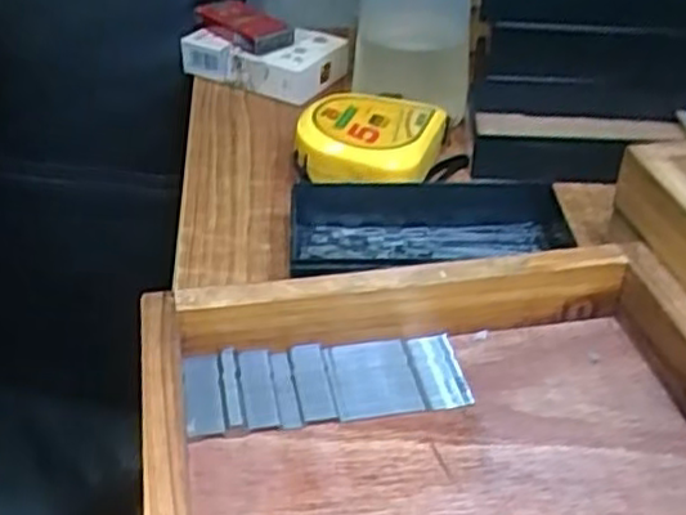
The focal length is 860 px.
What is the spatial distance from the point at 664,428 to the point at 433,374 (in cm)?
8.4

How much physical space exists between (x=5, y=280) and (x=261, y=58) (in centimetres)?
51.3

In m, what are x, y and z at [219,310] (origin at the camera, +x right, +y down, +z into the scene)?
(-0.045, 0.020, 0.316)

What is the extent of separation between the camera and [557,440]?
302 millimetres

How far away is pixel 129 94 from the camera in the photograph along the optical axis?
2.491ft

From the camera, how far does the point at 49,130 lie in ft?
2.566

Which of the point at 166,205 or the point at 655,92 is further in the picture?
the point at 166,205

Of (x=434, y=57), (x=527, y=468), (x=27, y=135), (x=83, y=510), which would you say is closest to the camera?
(x=527, y=468)

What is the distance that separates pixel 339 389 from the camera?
0.318 metres

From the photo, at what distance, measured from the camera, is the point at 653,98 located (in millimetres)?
489

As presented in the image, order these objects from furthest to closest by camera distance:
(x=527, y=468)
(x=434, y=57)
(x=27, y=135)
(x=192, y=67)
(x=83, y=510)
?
(x=27, y=135) → (x=83, y=510) → (x=192, y=67) → (x=434, y=57) → (x=527, y=468)

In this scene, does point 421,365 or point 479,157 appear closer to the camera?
point 421,365

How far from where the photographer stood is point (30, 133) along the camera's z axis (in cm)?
78.3

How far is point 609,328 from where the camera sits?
1.150 ft

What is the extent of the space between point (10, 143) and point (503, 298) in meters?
0.580

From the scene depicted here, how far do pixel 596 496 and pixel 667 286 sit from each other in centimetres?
8.9

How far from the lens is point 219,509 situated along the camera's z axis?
0.910ft

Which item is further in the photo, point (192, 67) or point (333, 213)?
point (192, 67)

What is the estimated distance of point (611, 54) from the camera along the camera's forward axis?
0.484 m

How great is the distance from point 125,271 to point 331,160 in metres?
0.497

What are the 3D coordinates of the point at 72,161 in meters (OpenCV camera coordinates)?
(-0.241, -0.085, 0.762)

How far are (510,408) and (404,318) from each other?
5.3 cm

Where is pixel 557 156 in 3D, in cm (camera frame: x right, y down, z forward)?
(10.9, -5.1, 44.1)
